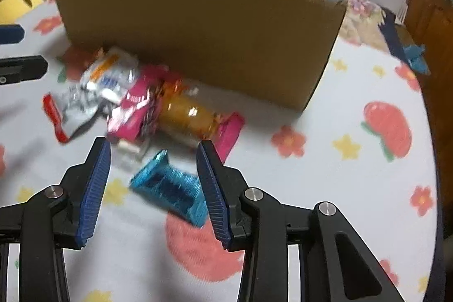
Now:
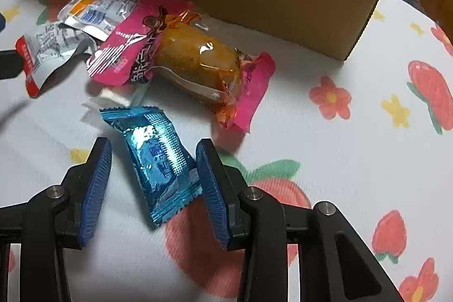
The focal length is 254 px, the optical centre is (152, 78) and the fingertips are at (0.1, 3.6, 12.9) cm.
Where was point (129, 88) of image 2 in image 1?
[139, 140]
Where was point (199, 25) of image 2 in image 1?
[188, 93]
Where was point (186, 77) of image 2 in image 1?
[179, 133]
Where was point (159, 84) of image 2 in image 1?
[160, 137]
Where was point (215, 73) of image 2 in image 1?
[198, 130]
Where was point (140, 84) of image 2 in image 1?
[147, 137]
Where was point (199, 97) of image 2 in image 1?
[188, 145]
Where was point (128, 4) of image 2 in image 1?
[135, 72]
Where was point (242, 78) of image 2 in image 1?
[218, 132]
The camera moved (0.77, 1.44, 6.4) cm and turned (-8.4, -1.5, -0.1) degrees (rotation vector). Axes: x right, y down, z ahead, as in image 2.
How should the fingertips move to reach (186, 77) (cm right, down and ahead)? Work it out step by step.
Same point in image 1: (179, 133)
Lens distortion: small
With the camera's turn undone = (179, 133) rotated by (8.4, 1.5, 0.1) degrees = (185, 95)
Parallax in y = 95 − 77 = 18 px
Pixels from centre = 95 − 78 = 17 px
Depth = (focal length × move down − pixels from centre × move ahead) ÷ parallax = (254 × 1.44 − 17 × 6.4) ÷ 18 = (365.76 − 108.8) ÷ 18 = 256.96 ÷ 18 = 14.3 cm
Right of the camera = (x − centre x) × depth ÷ focal length = (186 − 152) × 14.3 ÷ 254 = 1.9 cm
Down from the camera = (y − centre y) × depth ÷ focal length = (77 − 78) × 14.3 ÷ 254 = -0.1 cm
Offset = (right, down, depth) − fingertips = (1.9, -0.1, 14.3) − (0.1, 3.6, 12.9) = (1.8, -3.7, 1.4) cm
If I closed now, would that point be between the fingertips? no
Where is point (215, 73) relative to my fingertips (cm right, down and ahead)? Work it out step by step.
Same point in image 1: (198, 130)
Lens distortion: too large to triangulate
Depth by eye ≈ 12.9 cm
Right of the camera = (x − centre x) × depth ÷ focal length = (215 − 152) × 12.9 ÷ 254 = 3.2 cm
Down from the camera = (y − centre y) × depth ÷ focal length = (73 − 78) × 12.9 ÷ 254 = -0.3 cm
Offset = (right, down, depth) − fingertips = (3.2, -0.3, 12.9) − (0.1, 3.6, 12.9) = (3.1, -3.9, 0.0) cm
If I closed now, would that point be between the fingertips? no
